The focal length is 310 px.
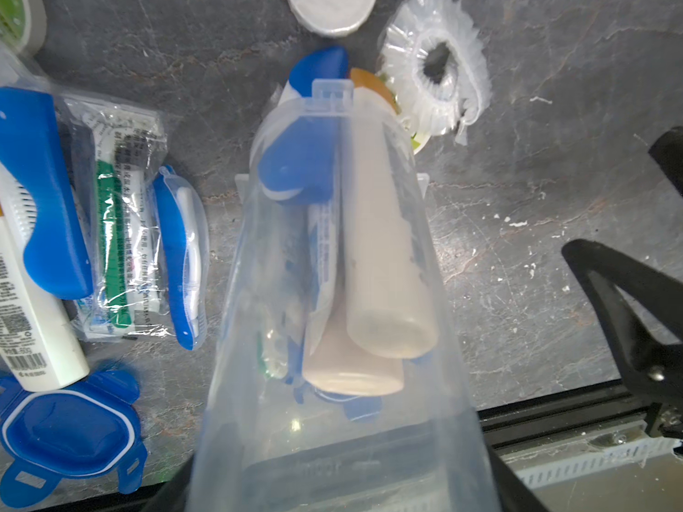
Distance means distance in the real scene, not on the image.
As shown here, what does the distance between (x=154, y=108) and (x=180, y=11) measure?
0.144ft

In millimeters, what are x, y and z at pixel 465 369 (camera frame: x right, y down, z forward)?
(107, 92, 265)

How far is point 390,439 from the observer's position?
6.1 centimetres

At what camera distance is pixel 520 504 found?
63 millimetres

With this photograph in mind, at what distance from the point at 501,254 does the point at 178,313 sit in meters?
0.225

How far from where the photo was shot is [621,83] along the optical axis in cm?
19.3

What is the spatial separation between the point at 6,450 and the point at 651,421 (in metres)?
0.592

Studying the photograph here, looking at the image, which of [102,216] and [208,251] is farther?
[208,251]

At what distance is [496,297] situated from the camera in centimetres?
24.1

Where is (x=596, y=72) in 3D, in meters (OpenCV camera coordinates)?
(0.154, -0.104, 0.188)

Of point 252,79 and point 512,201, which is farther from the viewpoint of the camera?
point 512,201

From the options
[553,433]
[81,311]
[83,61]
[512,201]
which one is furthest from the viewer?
[553,433]

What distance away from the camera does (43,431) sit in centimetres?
21.8

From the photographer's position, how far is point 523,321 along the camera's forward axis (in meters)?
0.255

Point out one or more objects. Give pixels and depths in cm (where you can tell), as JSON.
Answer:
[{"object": "tipped clear container", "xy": [333, 317]}, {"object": "toothbrush", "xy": [184, 256], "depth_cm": 17.8}, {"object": "blue comb", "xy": [38, 193], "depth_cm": 14.3}, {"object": "blue handle", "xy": [300, 164]}, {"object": "wrapped toothpaste tube", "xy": [124, 250], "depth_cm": 16.3}, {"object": "toiletry kits", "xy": [61, 250], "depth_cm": 15.6}]

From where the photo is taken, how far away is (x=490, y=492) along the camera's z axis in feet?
0.200

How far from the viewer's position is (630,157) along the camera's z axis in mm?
213

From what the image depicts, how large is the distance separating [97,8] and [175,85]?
40mm
